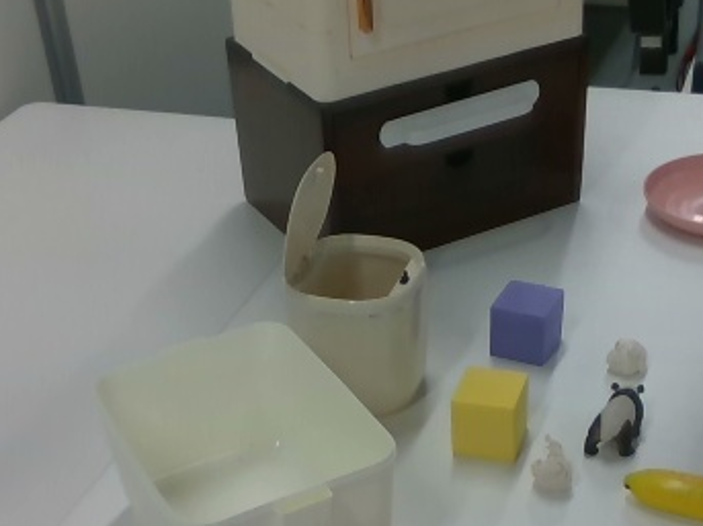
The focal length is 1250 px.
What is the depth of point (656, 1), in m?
0.972
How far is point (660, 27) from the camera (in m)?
0.992
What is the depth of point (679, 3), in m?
1.048
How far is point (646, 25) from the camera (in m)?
0.997
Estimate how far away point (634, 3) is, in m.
0.981
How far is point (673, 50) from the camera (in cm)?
107.3
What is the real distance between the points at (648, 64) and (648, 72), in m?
0.012
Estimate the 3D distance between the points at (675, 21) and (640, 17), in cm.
7.1
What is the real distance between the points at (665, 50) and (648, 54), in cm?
1.4
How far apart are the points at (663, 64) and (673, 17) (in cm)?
5.1
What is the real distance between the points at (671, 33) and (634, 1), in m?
0.100
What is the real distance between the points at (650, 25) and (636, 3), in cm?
2.5
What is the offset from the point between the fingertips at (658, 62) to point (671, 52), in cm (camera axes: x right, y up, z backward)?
1.3, 1.2, -1.2
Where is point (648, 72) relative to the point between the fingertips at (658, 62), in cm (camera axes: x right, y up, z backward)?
-1.3, -1.4, 1.8
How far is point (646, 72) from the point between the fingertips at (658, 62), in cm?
2.6
